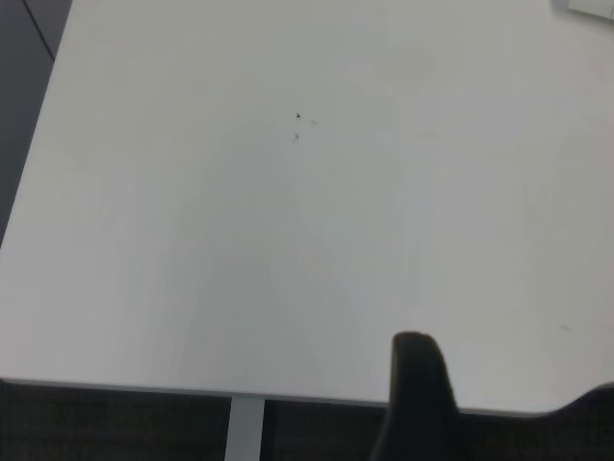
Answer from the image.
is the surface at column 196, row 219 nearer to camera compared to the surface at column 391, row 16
yes

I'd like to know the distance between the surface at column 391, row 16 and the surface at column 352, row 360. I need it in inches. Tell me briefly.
That's roughly 12.7 inches.

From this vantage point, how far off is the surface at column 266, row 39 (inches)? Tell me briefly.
It's roughly 23.8 inches from the lens.

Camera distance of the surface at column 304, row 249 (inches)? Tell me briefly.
Around 20.2 inches.

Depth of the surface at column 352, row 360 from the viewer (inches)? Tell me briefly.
Looks like 18.7 inches.

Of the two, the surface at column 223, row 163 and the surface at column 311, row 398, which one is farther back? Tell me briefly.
The surface at column 223, row 163, I'd say.

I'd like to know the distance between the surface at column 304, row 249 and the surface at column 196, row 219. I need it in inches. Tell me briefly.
Looks like 3.5 inches.

